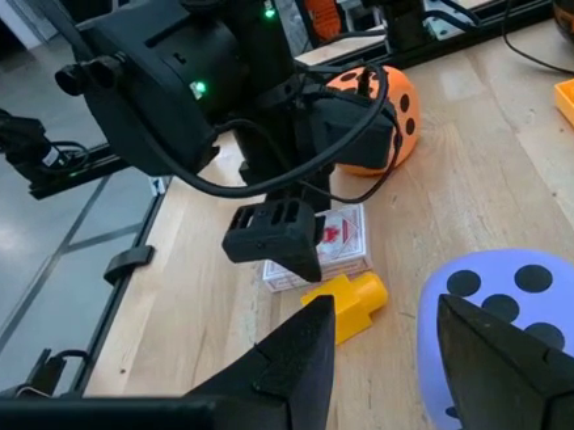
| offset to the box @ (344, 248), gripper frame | 1.1 cm to the left, 6.3 cm down, 19.8 cm forward |
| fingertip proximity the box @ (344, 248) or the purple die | the purple die |
